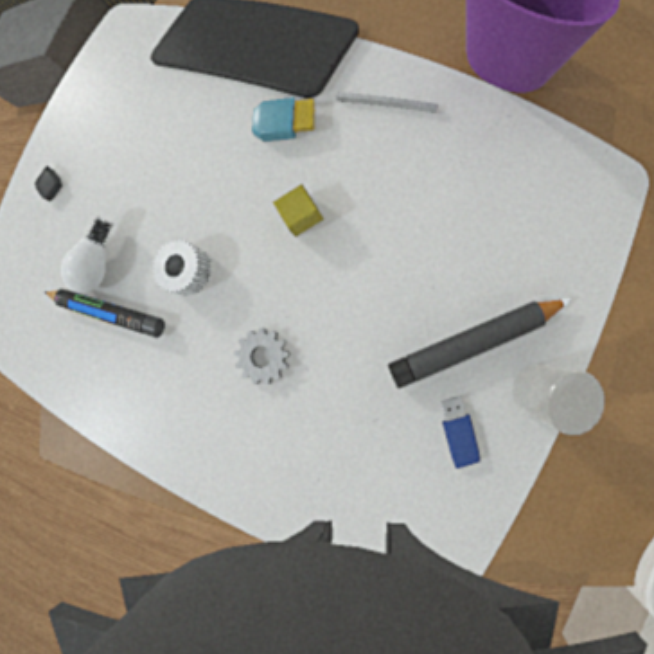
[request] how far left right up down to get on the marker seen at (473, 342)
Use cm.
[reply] Right 5.7 centimeters / up 7.0 centimeters.
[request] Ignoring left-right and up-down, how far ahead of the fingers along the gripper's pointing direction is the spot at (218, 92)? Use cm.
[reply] ~10.3 centimeters.
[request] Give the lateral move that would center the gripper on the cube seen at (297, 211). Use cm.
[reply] Left 4.1 centimeters.
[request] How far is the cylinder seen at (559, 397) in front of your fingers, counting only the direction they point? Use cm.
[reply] ~4.6 centimeters.
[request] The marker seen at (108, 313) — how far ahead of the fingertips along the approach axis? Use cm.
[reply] ~9.6 centimeters.
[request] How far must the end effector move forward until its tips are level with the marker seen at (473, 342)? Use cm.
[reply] ~9.2 centimeters.
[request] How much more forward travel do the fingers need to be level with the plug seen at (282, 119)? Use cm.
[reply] ~9.0 centimeters.
